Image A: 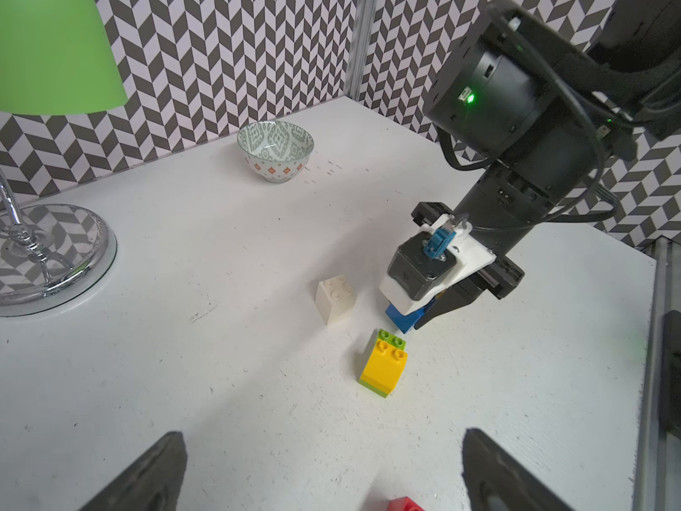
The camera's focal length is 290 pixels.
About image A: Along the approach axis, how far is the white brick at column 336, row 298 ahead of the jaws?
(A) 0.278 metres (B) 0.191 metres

(B)

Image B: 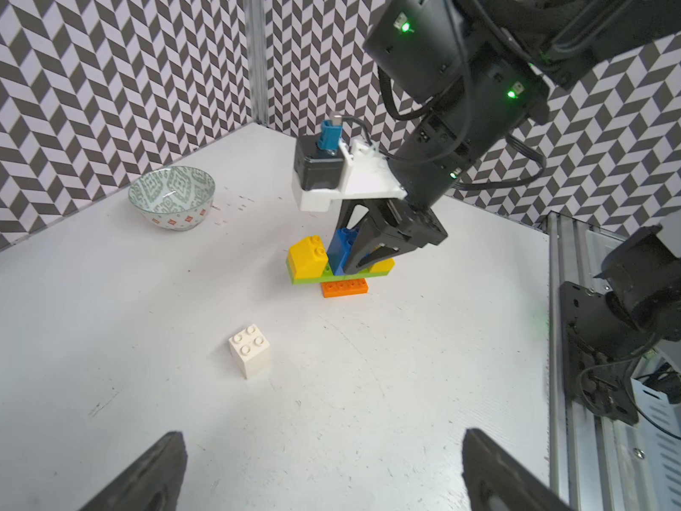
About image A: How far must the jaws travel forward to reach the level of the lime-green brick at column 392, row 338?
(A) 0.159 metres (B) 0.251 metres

(A)

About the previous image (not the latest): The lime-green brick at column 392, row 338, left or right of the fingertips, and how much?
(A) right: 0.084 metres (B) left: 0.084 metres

(A)

